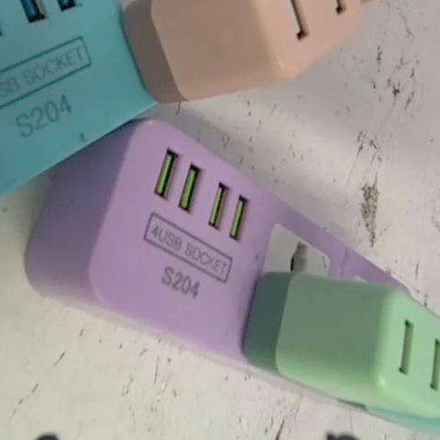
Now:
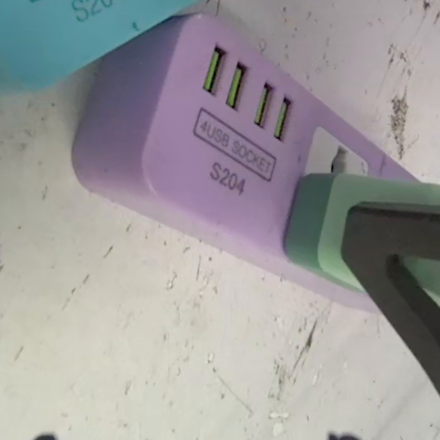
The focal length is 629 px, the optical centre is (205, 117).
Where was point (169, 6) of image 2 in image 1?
[119, 115]
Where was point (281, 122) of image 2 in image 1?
[237, 221]
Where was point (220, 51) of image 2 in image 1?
[173, 154]
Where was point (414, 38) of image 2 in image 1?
[384, 125]
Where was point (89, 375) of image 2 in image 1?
out of view
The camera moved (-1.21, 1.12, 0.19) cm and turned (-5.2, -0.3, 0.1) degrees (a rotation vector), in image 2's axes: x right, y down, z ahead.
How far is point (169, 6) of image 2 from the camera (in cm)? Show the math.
Same point in image 1: (119, 115)
Lens distortion: small, but non-square pixels can throw off triangulation
Depth by eye ~ 15.8 cm
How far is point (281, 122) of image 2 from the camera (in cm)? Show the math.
Same point in image 1: (237, 221)
Lens distortion: small, but non-square pixels can throw off triangulation
Depth by eye ~ 18.8 cm
